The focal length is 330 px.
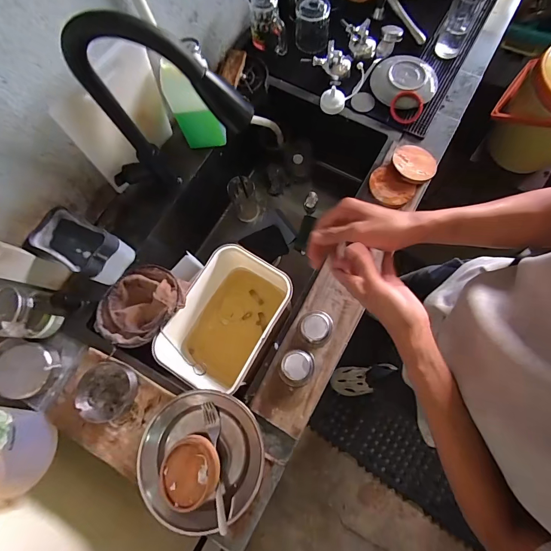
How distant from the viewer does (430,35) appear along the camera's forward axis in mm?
819

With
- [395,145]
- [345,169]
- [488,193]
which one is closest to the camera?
[395,145]

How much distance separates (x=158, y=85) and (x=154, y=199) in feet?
0.784

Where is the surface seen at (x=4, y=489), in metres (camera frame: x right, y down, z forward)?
(-0.447, 0.353, 0.602)

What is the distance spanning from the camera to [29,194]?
2.003 feet

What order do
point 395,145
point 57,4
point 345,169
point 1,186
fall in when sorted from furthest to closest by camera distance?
point 345,169 → point 395,145 → point 1,186 → point 57,4

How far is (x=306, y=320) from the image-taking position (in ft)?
2.078

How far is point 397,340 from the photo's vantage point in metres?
0.387

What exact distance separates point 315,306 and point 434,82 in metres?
0.666

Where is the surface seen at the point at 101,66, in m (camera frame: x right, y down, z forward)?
(-0.276, -0.333, 0.530)

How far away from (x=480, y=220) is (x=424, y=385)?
0.235 meters

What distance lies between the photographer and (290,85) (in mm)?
825

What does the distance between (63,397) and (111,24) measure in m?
0.618

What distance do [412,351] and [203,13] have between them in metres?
0.829

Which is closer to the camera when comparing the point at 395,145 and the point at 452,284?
the point at 452,284

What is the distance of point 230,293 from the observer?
2.879ft

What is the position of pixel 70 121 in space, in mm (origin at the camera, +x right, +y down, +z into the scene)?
(-316, -240, 526)

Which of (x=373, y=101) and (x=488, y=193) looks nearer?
(x=373, y=101)

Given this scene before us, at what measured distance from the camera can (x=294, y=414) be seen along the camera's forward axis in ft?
2.013

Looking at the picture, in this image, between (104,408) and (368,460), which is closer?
(104,408)

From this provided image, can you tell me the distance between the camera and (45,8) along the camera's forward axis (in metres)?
0.480

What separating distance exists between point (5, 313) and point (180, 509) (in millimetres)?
483

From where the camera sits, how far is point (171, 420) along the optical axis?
0.627m
